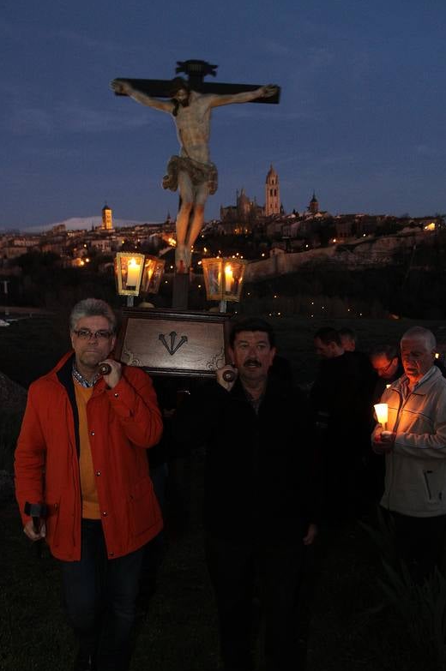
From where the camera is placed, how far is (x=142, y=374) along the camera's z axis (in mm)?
3323

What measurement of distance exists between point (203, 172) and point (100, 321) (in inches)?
152

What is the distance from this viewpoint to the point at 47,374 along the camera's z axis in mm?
3225

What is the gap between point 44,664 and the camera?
3843 millimetres

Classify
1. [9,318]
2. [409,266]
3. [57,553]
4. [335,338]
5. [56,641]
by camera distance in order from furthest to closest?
1. [409,266]
2. [9,318]
3. [335,338]
4. [56,641]
5. [57,553]

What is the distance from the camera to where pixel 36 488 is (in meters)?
3.20

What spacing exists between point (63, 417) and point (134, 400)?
0.41 meters

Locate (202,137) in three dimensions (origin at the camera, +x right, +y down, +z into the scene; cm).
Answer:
(-23, -225, 665)

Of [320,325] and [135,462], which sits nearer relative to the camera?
[135,462]

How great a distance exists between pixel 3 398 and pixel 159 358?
27.1 feet

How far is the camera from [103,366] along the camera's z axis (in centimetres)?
297

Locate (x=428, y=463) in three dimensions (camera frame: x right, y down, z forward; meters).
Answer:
(1.41, 0.88, 4.04)

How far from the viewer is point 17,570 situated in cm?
524

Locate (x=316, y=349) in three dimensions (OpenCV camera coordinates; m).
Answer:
(0.99, 0.14, 6.18)

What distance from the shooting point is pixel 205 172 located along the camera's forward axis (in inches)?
257

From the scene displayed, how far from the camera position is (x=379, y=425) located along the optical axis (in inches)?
160

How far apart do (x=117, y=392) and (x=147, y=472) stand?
64 cm

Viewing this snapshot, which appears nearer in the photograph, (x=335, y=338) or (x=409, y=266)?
(x=335, y=338)

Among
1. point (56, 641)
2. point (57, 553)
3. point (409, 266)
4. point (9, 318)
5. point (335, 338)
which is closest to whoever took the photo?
point (57, 553)

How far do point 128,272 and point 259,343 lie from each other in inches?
110

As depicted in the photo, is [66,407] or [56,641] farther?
[56,641]

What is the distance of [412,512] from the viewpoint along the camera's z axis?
4.06 meters

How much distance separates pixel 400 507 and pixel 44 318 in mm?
38900
